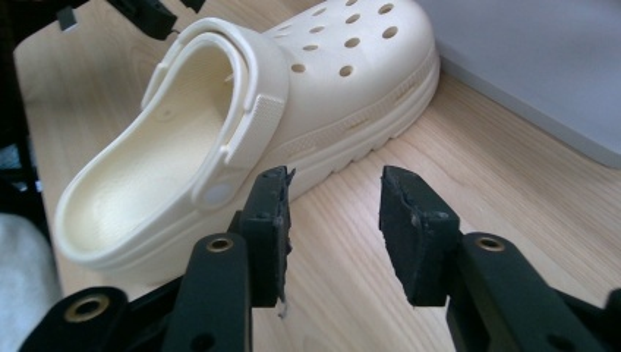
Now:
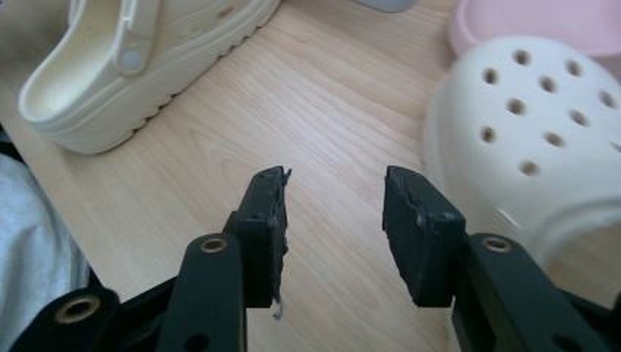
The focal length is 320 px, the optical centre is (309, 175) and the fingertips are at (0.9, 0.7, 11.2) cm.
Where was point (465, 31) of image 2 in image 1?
out of view
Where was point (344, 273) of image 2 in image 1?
out of view
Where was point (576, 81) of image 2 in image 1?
out of view
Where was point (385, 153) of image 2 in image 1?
out of view
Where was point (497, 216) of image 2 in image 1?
out of view
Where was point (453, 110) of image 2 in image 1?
out of view
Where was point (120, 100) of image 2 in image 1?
[190, 237]
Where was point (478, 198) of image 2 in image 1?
out of view
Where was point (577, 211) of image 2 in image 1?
out of view
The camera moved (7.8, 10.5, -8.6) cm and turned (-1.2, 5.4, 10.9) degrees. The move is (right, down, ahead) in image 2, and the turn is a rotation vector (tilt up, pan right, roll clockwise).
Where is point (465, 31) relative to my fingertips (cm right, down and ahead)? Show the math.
Match in image 1: out of view, so can't triangulate
Depth ≈ 22.4 cm
Right of the camera = (x − centre x) × depth ÷ focal length = (465 − 309) × 22.4 ÷ 320 = 10.9 cm
Down from the camera = (y − centre y) × depth ÷ focal length = (31 − 175) × 22.4 ÷ 320 = -10.1 cm
From the fingertips = (right, down, depth) − fingertips = (10.9, -10.1, 22.4) − (0.9, 0.7, 11.2) = (10.0, -10.8, 11.2) cm
Between the fingers? no
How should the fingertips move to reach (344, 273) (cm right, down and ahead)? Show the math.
Match in image 1: out of view, so can't triangulate
Depth ≈ 20.2 cm
Right of the camera = (x − centre x) × depth ÷ focal length = (344 − 309) × 20.2 ÷ 320 = 2.2 cm
Down from the camera = (y − centre y) × depth ÷ focal length = (273 − 175) × 20.2 ÷ 320 = 6.2 cm
From the fingertips = (right, down, depth) − fingertips = (2.2, 6.2, 20.2) − (0.9, 0.7, 11.2) = (1.3, 5.5, 9.0) cm
Between the fingers? no
